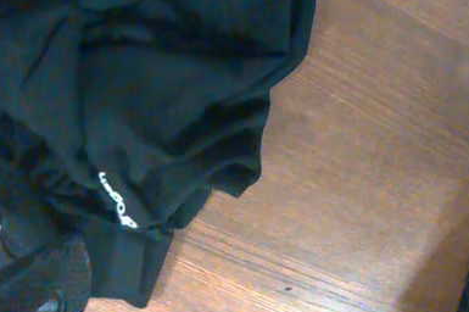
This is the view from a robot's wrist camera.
Question: Judging by the picture, is the small white logo located at (x=127, y=221) right of the gripper or left of it? Return JSON.
Answer: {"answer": "left"}

Question: As seen in the frame, on which horizontal side of the black garment located at (x=85, y=74) are the fingertips? Return JSON.
Answer: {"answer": "right"}

Question: Toward the black garment located at (x=85, y=74), does the small white logo located at (x=127, y=221) need to move up or down in the image? Return JSON.
Answer: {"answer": "up"}

